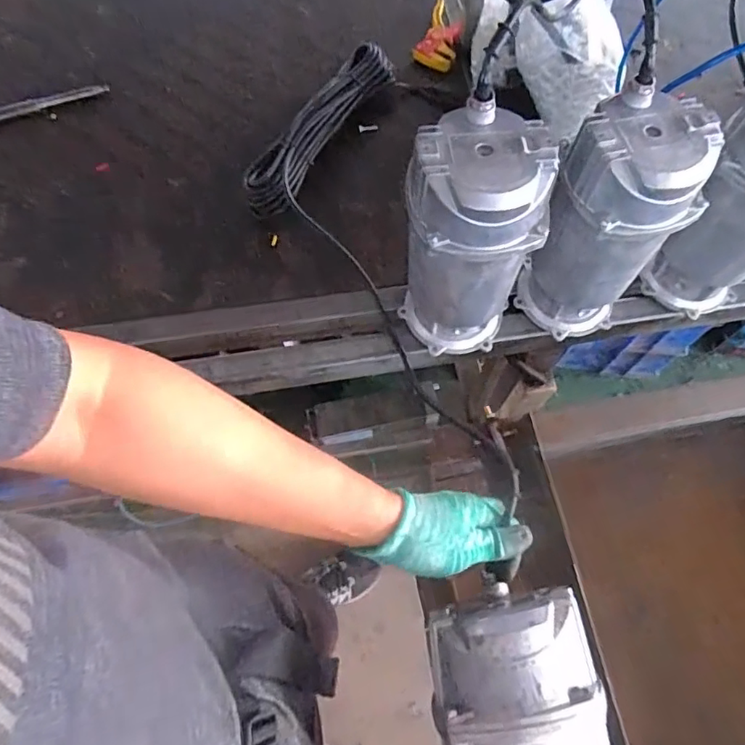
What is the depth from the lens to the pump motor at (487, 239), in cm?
58.6
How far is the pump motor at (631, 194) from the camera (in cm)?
60.7
